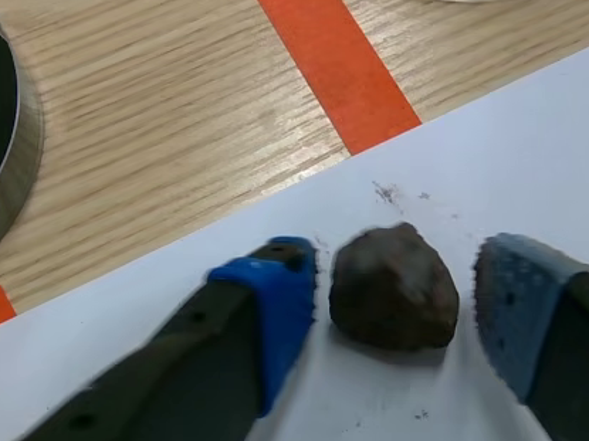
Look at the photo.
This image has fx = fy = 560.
<question>closer to camera: pixel [127, 396] or pixel [300, 258]?</question>
<answer>That would be pixel [127, 396].</answer>
<question>closer to camera: pixel [227, 417] or pixel [250, 202]?</question>
<answer>That would be pixel [227, 417].</answer>
<question>closer to camera: pixel [525, 292] or pixel [399, 38]?</question>
<answer>That would be pixel [525, 292].</answer>
<question>What's the range from the camera to pixel [60, 38]? Report lengths in millimeters. Roughly is fine.</question>
<answer>I'd say 145 mm.</answer>
